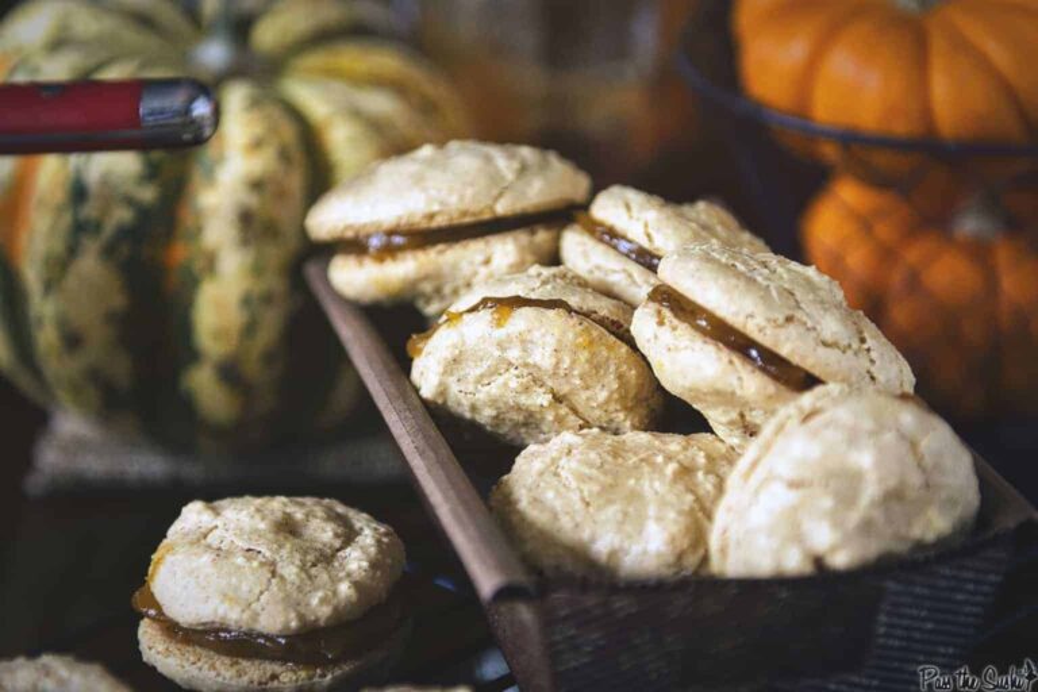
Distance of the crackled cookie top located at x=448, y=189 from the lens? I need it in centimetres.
31.0 cm
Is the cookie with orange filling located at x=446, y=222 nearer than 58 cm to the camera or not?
Yep
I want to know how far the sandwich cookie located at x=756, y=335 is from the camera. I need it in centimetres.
25.9 cm
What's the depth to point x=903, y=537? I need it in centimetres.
24.1 cm
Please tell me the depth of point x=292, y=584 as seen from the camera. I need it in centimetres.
26.6 cm
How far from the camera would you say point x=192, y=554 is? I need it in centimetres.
27.1 cm
